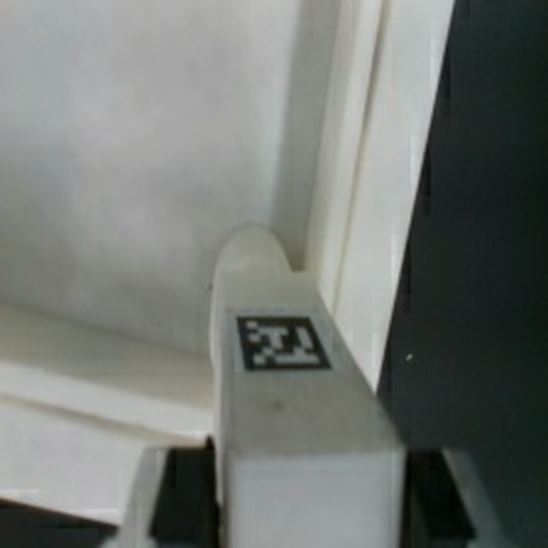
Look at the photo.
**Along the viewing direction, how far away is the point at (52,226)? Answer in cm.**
around 14.3 cm

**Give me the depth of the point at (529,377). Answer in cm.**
around 19.0 cm

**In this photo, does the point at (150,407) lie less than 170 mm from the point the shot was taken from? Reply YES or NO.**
YES

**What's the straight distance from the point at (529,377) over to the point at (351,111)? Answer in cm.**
around 13.2 cm

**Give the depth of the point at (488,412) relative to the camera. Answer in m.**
around 0.189 m

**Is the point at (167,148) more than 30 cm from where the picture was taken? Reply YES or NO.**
NO

